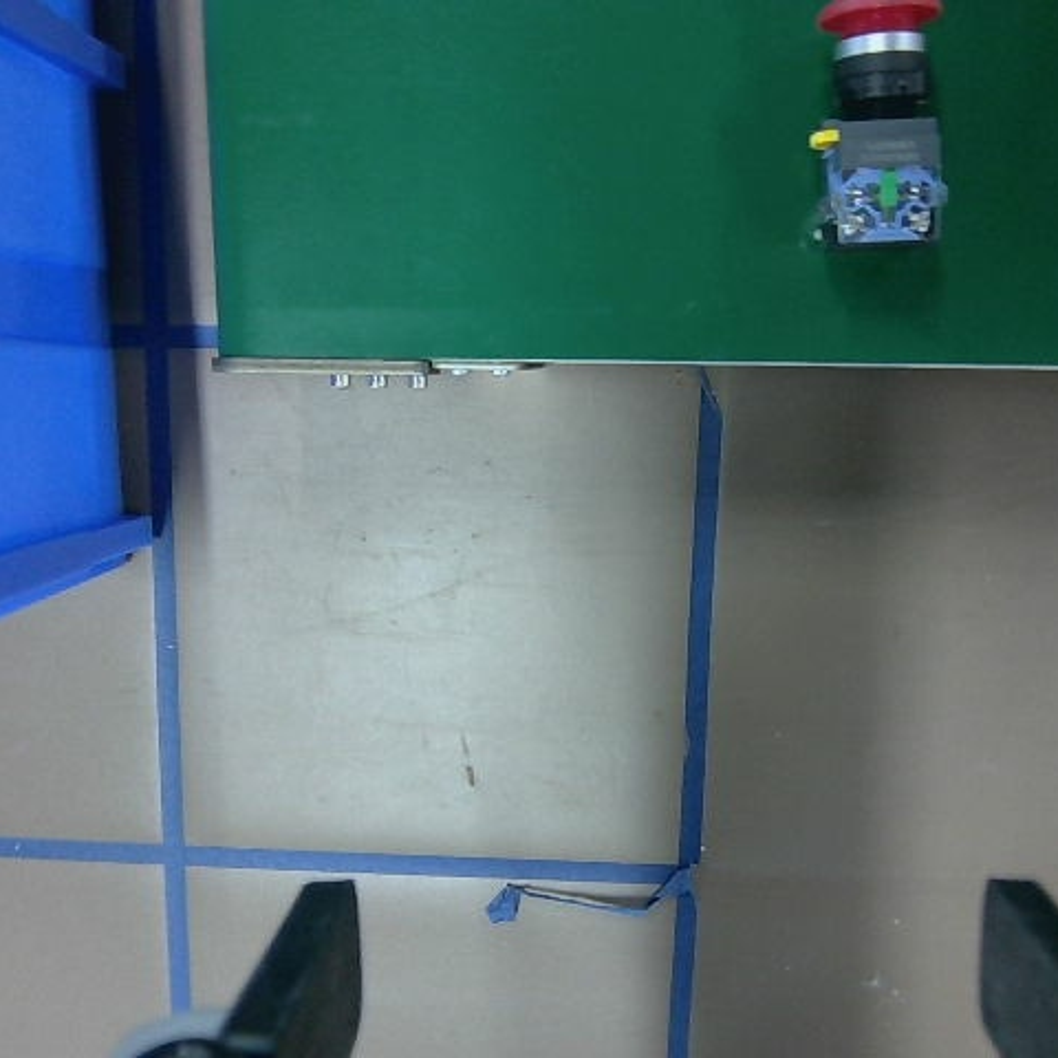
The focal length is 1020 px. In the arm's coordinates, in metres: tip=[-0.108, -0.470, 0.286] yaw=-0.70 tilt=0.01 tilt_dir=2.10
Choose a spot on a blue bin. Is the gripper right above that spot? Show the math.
Blue bin: pixel (1, 325)
Going straight down, the gripper lands at: (641, 590)
Offset right in the picture ≈ -0.222 m
Offset up in the picture ≈ 0.112 m
Picture right, in the arm's axes = (cos(yaw), sin(yaw)) = (cos(-0.70), sin(-0.70)) = (0.765, -0.644)
Picture up, in the arm's axes = (-sin(yaw), cos(yaw)) = (0.644, 0.765)
Move = offset right * picture right + offset up * picture up = -0.222 * (0.765, -0.644) + 0.112 * (0.644, 0.765) = (-0.098, 0.229) m
New position = tip + move = (-0.108, -0.470) + (-0.098, 0.229) = (-0.206, -0.241) m
Length of the move = sqrt((-0.098)^2 + 0.229^2) = 0.249 m
Lined up (within 0.02 m)? 0.249 >= 0.02, so no
